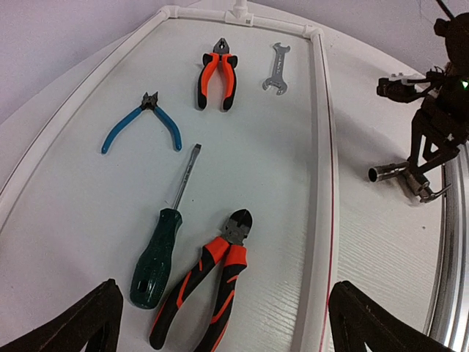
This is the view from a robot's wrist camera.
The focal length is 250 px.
To place a cup beside the screwdriver located at 157,246 on the side away from the wrench located at 276,68, should it go left or right of the screwdriver located at 157,246 in the image?
left
Moving at the same steady speed straight from the camera, which could the gripper reach first, the screwdriver located at 157,246 or the wrench located at 276,68?
the screwdriver
Should a stitched panorama frame go on the left or right edge to reveal more space on the side of the gripper opposite the screwdriver located at 157,246?
right
If a depth map placed the wrench located at 276,68 at the distance where the screwdriver located at 157,246 really is, would the mapped distance for the wrench located at 276,68 be too high or too low?
too low
